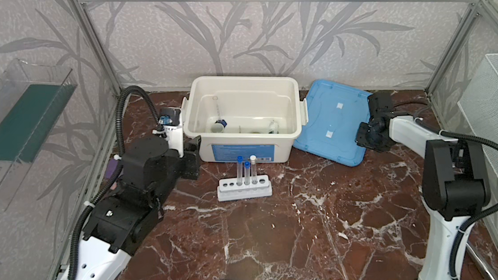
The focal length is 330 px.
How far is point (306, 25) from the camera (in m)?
1.087
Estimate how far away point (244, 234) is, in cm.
89.6
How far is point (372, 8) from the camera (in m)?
1.043
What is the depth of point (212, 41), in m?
1.129
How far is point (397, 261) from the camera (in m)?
0.853
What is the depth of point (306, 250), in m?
0.872
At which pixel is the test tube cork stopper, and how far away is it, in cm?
(253, 157), 86.3 cm
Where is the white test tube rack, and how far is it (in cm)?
(228, 190), 94.3 cm
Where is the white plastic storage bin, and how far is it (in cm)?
(229, 116), 114.8 cm
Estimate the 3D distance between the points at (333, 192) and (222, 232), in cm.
34.4
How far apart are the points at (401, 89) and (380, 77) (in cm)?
9.3
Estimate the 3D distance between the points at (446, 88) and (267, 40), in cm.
68.7
